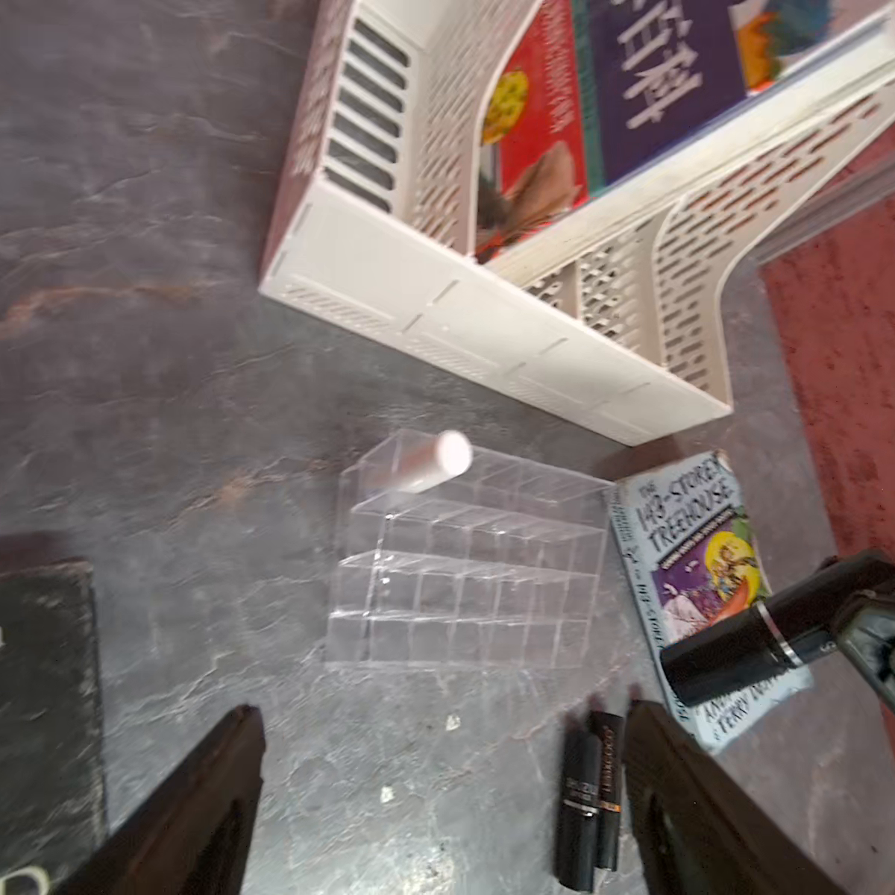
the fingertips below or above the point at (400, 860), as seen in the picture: above
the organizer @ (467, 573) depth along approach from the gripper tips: 18 cm
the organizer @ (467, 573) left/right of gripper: right
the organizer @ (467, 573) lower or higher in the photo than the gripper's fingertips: higher
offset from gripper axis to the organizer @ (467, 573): right: 1 cm / down: 12 cm
